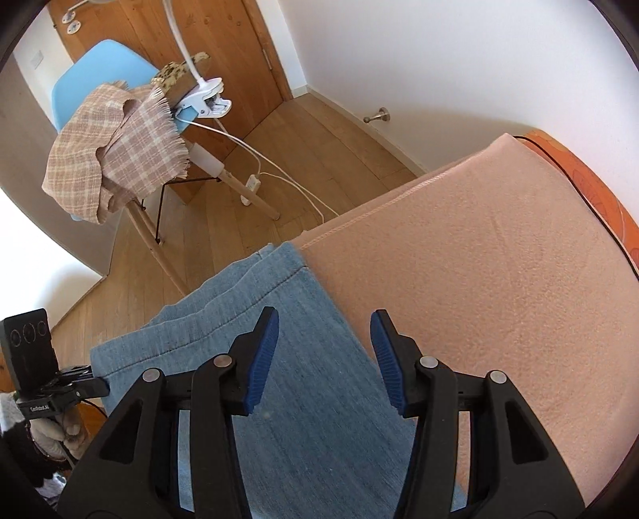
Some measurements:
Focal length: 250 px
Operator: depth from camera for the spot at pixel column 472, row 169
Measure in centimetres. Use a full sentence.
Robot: The range from the camera to the spot at pixel column 472, row 169 is 19.8 cm.
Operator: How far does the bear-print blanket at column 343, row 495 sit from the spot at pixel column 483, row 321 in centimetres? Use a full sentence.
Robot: This image doesn't seem to have a bear-print blanket in it.
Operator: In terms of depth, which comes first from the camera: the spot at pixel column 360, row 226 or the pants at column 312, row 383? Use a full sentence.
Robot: Between the spot at pixel column 360, row 226 and the pants at column 312, row 383, the one more in the foreground is the pants at column 312, row 383.
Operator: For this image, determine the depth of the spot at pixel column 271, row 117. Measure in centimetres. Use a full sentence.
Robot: The depth of the spot at pixel column 271, row 117 is 104.4 cm.
